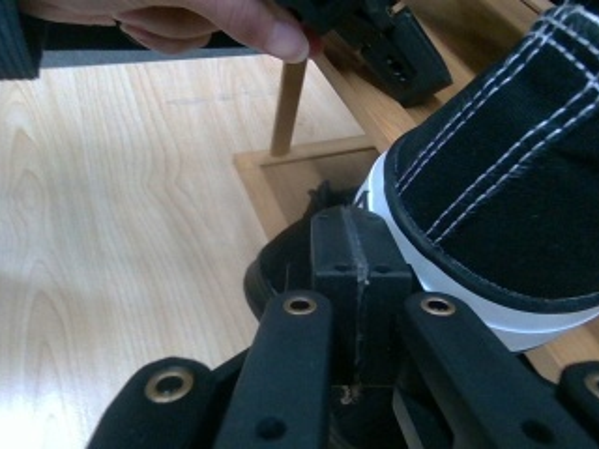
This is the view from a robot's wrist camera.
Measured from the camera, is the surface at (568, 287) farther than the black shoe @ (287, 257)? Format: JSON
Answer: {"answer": false}
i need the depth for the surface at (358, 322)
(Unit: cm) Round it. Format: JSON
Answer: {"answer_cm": 8}
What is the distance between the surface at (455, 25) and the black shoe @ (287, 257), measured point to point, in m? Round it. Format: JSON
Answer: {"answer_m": 0.19}
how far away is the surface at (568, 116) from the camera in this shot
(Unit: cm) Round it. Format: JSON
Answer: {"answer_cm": 9}
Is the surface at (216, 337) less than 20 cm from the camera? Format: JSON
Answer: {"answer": false}
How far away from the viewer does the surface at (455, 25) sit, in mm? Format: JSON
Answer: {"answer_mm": 264}
